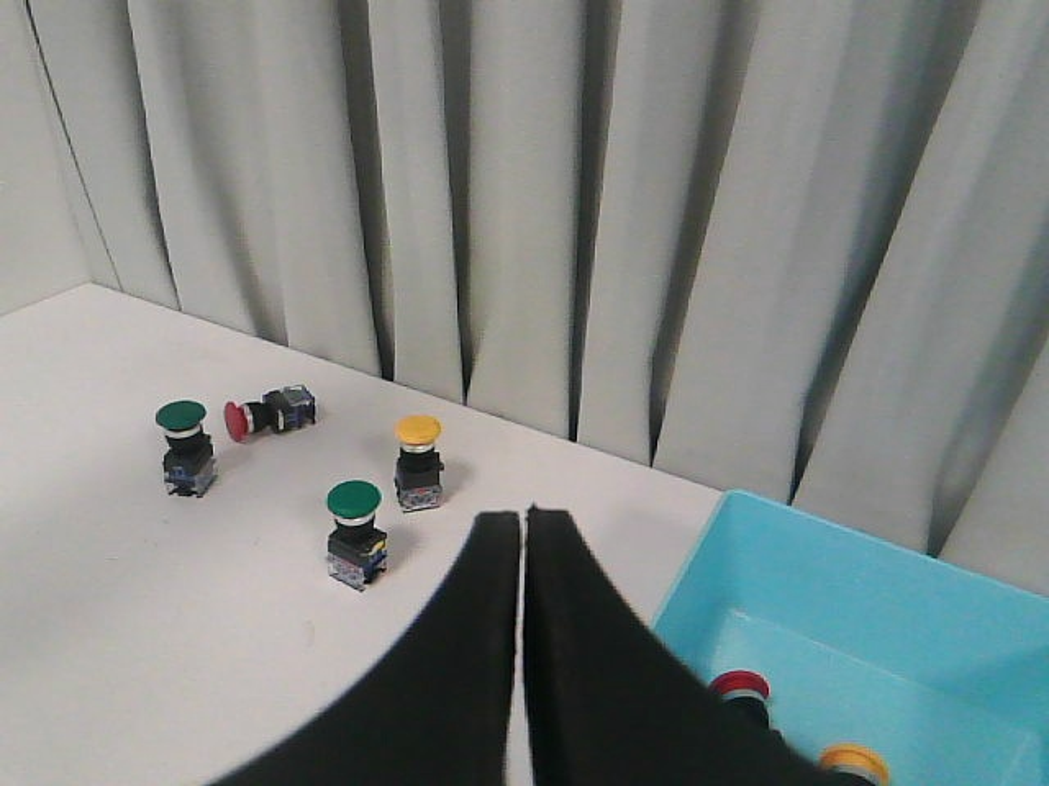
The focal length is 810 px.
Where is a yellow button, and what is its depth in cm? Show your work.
Position in the image: (417, 429)
Edge pixels: (395, 429), (440, 429)
Span in pixels = 440 - 395 = 45 px
Real span: about 3.6 cm
Depth = focal length * real span / span in pixels = 810 * 3.6 / 45 = 64.8 cm
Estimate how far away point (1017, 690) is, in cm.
52.4
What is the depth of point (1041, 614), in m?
0.498
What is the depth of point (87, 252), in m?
0.992
